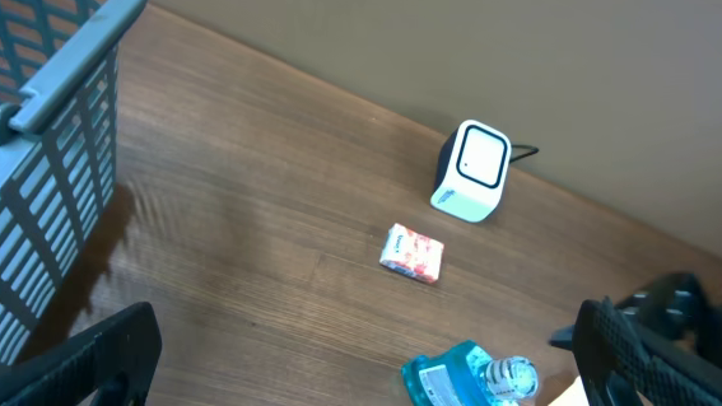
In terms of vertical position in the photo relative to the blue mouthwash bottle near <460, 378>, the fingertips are further up.
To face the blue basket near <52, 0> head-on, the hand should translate 23.9 centimetres left and 5.7 centimetres up.
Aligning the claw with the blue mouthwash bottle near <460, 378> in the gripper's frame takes 8.1 centimetres right and 24.8 centimetres down.
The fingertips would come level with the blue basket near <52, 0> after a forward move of 26.4 centimetres.
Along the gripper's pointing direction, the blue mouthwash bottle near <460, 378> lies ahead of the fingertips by 17.8 centimetres.
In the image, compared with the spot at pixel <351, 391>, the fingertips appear higher.
